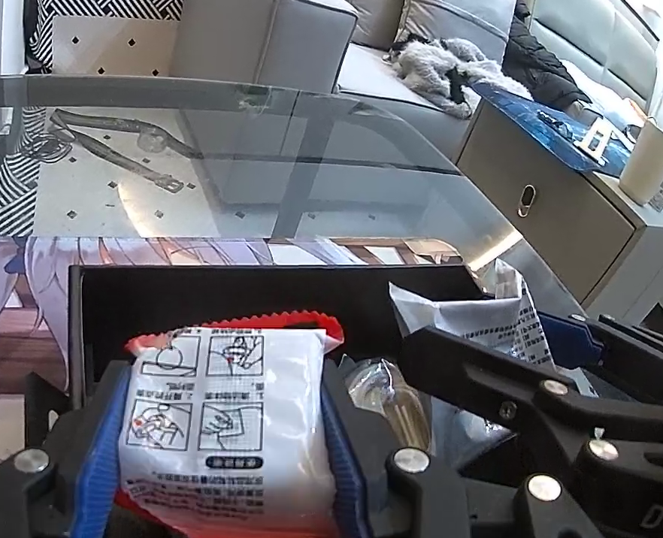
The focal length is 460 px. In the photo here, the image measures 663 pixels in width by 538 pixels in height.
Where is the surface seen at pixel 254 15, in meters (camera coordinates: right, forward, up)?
(-0.131, 0.813, 0.505)

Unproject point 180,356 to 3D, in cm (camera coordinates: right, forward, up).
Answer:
(-3.7, 10.8, -2.2)

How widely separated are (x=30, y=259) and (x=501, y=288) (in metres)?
0.23

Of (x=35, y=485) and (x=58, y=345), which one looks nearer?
(x=35, y=485)

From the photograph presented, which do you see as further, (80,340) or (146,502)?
(80,340)

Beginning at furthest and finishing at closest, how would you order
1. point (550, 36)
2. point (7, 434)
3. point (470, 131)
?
point (550, 36) → point (470, 131) → point (7, 434)

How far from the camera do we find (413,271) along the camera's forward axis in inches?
8.03

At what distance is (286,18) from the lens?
2.492 ft

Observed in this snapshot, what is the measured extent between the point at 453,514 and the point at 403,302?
8.4cm

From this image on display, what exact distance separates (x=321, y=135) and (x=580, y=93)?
1.39 metres

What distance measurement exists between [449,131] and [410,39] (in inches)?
11.74

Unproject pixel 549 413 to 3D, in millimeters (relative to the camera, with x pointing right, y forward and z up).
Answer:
(58, 106, -37)

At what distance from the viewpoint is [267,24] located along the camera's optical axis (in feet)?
2.53

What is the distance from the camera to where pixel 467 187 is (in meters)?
0.50

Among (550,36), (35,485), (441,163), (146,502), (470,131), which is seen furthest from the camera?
(550,36)

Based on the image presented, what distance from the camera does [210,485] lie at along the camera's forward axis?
0.283 ft

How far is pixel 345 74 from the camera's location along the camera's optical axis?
1014mm

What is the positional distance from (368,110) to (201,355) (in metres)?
0.53

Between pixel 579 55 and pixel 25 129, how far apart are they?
8.220 ft

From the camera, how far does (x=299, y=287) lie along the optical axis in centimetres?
18.1

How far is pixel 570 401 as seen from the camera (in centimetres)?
10.4

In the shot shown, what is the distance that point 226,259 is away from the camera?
0.887ft

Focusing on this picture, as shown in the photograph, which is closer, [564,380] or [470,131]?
[564,380]
